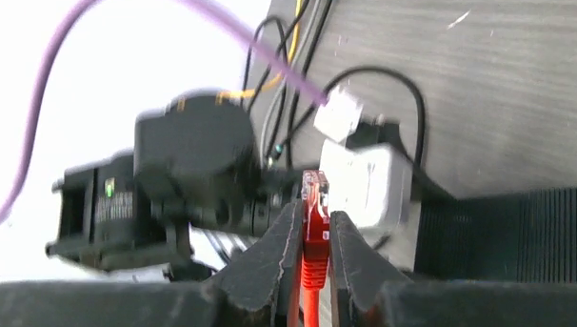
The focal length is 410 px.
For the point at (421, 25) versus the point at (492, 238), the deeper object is the point at (421, 25).
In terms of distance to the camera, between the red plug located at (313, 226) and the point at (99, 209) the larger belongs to the point at (99, 209).
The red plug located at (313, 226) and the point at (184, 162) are 116 mm apart.
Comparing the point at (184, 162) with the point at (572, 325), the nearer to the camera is the point at (572, 325).
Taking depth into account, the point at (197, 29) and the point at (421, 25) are 464 mm apart.
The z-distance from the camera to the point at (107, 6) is 683 mm.
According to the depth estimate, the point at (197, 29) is 756 mm from the camera.
